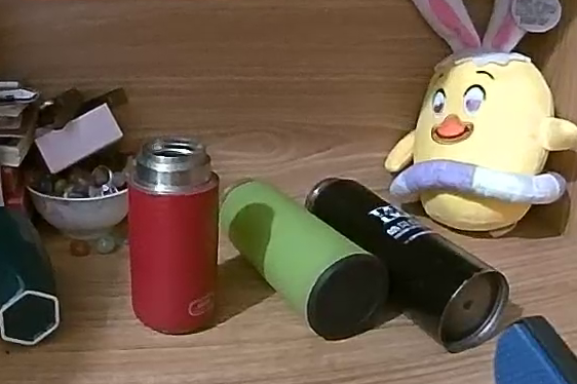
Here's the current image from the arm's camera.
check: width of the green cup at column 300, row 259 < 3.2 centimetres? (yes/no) No.
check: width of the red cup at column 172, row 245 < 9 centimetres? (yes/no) Yes.
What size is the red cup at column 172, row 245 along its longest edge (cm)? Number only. 13.6
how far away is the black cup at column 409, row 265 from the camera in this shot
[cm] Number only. 43.3
